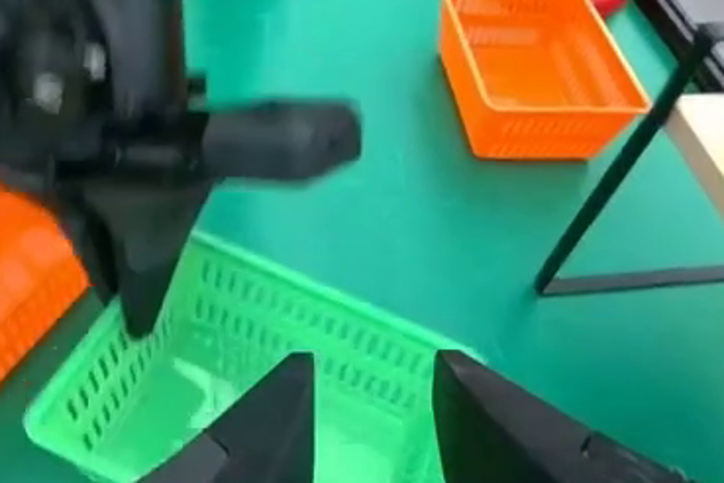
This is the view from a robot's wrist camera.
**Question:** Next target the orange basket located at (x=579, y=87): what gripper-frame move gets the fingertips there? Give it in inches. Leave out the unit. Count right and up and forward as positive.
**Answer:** (+7.2, +0.7, +15.1)

